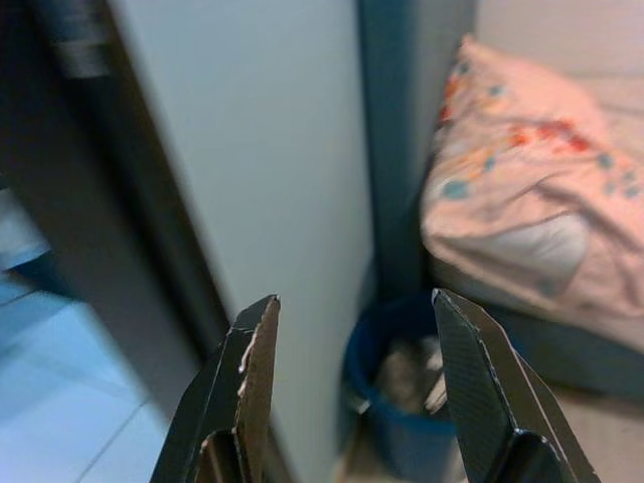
the surface at (397, 328) range from camera (centimetres): 87
spatial distance the surface at (255, 260) to the surface at (388, 463) (centimetres): 61
direct distance the surface at (205, 253)–the surface at (253, 119) (centimetres): 13
the surface at (397, 328) / the surface at (72, 75) distance (centimetres): 75
the surface at (72, 75) depth value (centimetres): 24
distance camera to the surface at (255, 260) (centimetres): 42
the surface at (388, 463) depth from viewpoint (centimetres): 82
measured depth of the surface at (446, 238) (centimetres): 60
